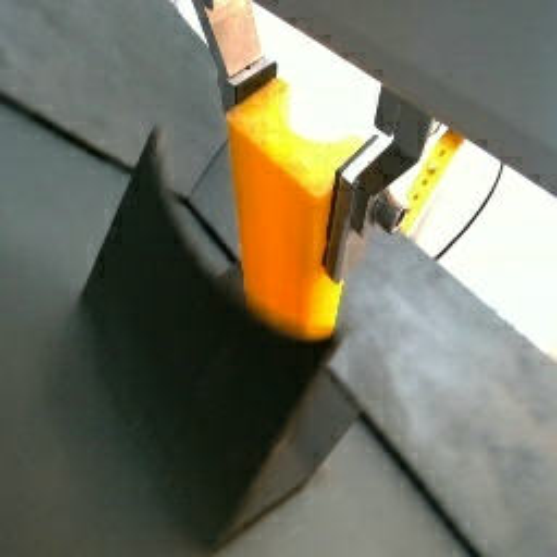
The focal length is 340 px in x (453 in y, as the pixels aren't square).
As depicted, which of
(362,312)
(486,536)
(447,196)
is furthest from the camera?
(447,196)

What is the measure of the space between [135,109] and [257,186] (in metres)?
0.335

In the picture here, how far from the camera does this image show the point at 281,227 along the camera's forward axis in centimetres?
13.1

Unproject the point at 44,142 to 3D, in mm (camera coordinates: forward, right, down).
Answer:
(293, -198, -90)

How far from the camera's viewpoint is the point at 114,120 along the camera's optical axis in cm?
37.3

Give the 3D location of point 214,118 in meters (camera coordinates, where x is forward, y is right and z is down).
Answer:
(0.523, -0.089, -0.187)

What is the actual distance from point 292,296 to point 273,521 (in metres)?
0.075

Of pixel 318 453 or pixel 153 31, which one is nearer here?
pixel 318 453

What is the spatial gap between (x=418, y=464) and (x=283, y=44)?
636mm

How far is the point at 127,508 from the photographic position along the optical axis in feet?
0.365

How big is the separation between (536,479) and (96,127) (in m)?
0.485

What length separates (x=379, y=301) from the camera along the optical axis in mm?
384

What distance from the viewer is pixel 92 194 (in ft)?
0.922

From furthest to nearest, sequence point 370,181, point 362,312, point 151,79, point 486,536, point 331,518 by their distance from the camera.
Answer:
point 151,79, point 362,312, point 486,536, point 331,518, point 370,181

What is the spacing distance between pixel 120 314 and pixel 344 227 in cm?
10.9

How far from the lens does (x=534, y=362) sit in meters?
0.350

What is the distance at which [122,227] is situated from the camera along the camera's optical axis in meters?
0.167

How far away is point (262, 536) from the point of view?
0.140 metres

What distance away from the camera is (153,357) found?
5.72 inches

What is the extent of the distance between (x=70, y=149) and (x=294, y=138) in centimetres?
29.2

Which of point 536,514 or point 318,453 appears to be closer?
point 318,453

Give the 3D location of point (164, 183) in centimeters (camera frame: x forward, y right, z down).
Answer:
(15.8, -5.0, -3.4)

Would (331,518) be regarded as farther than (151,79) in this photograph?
No
